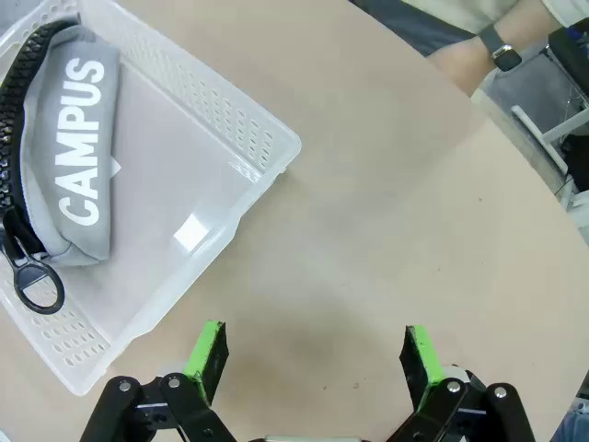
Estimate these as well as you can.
Is the small white sticker seen at (189, 233) small enough across to fit a 1 cm opening?
Answer:
No
If I'm looking through this camera, how far away is the pouch seen at (81, 157) in cm?
Answer:
23 cm
Out of the small white sticker seen at (189, 233) and the basket seen at (231, 102), which is closer in?
Answer:
The basket
